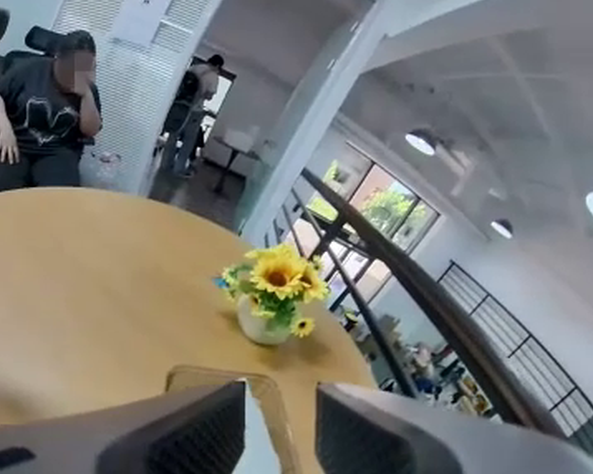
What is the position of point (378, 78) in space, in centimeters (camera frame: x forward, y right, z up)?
(333.0, 121.0, 233.1)

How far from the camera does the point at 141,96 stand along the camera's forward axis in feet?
4.21

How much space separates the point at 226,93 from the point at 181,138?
121.3cm

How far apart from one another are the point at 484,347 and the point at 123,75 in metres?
2.02

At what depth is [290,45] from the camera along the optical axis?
330.7 cm

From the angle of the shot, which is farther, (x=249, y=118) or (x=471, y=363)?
(x=249, y=118)

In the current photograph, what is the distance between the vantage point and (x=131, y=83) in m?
1.23

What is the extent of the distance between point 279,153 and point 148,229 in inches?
57.90

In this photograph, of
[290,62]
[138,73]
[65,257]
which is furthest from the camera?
[290,62]

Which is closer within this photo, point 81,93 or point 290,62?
point 81,93

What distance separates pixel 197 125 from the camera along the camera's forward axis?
9.419 feet

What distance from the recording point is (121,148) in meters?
1.39

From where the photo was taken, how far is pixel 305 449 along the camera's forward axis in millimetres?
296

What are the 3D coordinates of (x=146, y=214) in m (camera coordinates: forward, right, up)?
(0.583, -0.385, 0.064)

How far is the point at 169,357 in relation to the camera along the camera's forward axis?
313mm

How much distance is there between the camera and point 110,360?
25.3 centimetres

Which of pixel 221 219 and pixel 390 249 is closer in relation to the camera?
pixel 390 249

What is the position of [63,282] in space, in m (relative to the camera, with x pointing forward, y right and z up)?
(0.294, -0.362, -0.063)

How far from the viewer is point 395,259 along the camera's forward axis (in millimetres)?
771

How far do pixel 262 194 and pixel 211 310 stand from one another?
4.621 feet

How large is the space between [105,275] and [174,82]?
1.44m

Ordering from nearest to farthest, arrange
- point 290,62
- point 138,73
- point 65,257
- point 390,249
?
point 65,257
point 390,249
point 138,73
point 290,62

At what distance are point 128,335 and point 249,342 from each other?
0.694ft
